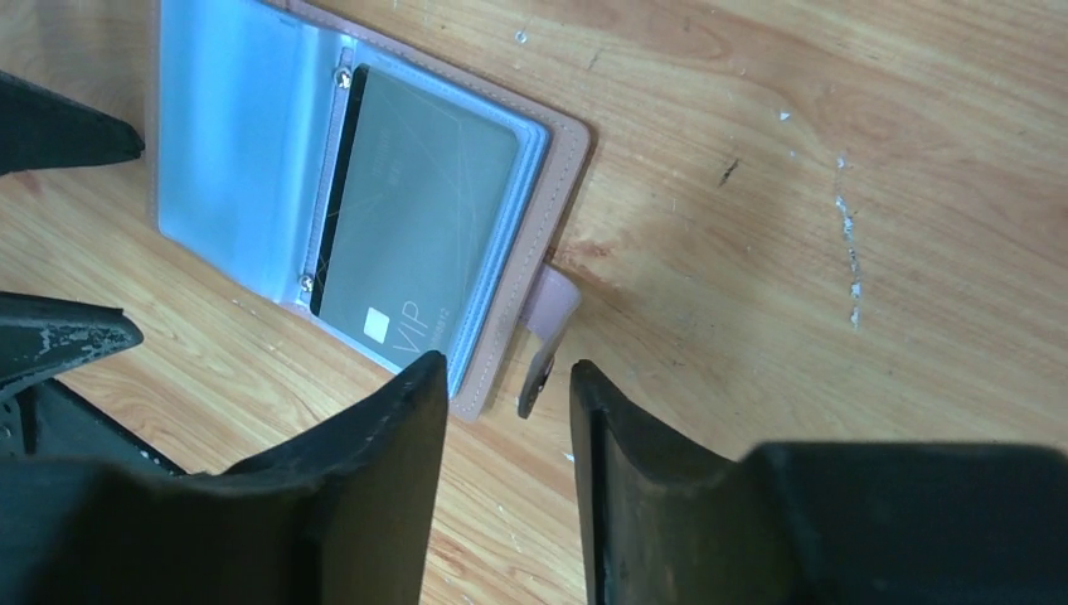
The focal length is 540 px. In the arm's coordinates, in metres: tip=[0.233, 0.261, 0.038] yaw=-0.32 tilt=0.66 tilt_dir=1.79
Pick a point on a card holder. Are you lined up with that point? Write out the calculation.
Card holder: at (365, 177)
Where the gripper would land, going straight down: (537, 335)
Error right in the image ~ -0.051 m
Error up in the image ~ 0.048 m
Image right, in the arm's axes = (cos(yaw), sin(yaw)) = (cos(-0.32), sin(-0.32)) = (0.949, -0.315)
Image up, in the arm's axes = (-sin(yaw), cos(yaw)) = (0.315, 0.949)
Move = error right * image right + error up * image up = -0.051 * (0.949, -0.315) + 0.048 * (0.315, 0.949) = (-0.033, 0.062) m
Target = tip + move = (0.233, 0.261) + (-0.033, 0.062) = (0.200, 0.323) m
Length of the move = sqrt((-0.033)**2 + 0.062**2) = 0.070 m
Lined up (within 0.02 m)? 0.070 >= 0.02, so no
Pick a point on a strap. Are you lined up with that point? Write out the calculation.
Strap: at (554, 299)
Where the gripper would land, going straight down: (537, 335)
Error right in the image ~ 0.006 m
Error up in the image ~ 0.013 m
Image right, in the arm's axes = (cos(yaw), sin(yaw)) = (cos(-0.32), sin(-0.32)) = (0.949, -0.315)
Image up, in the arm's axes = (-sin(yaw), cos(yaw)) = (0.315, 0.949)
Move = error right * image right + error up * image up = 0.006 * (0.949, -0.315) + 0.013 * (0.315, 0.949) = (0.010, 0.010) m
Target = tip + move = (0.233, 0.261) + (0.010, 0.010) = (0.243, 0.271) m
Length of the move = sqrt(0.010**2 + 0.010**2) = 0.014 m
Lined up (within 0.02 m)? 0.014 < 0.02, so yes
